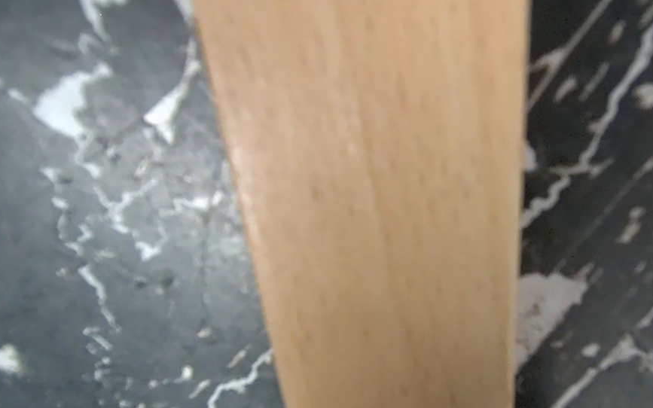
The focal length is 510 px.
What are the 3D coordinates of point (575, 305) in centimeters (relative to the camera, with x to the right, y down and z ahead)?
(3.7, 1.4, 6.8)

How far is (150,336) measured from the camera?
85 mm

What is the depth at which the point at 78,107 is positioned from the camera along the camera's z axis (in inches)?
2.80

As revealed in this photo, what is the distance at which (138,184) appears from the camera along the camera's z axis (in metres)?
0.074

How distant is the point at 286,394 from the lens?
0.066 m

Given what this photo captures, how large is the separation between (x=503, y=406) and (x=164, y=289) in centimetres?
5.1

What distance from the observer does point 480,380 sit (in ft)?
0.194

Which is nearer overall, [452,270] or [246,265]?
[452,270]

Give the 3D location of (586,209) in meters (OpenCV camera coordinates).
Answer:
(0.035, 0.001, 0.062)

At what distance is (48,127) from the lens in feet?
0.241

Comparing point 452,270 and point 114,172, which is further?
point 114,172

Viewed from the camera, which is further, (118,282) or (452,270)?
(118,282)

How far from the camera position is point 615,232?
0.062 metres

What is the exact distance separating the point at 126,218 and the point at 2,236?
0.060ft

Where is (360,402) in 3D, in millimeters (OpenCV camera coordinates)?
(5, 24, 64)

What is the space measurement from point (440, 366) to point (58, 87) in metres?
0.056

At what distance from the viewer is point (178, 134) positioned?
0.070 meters

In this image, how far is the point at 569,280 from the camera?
2.63 inches
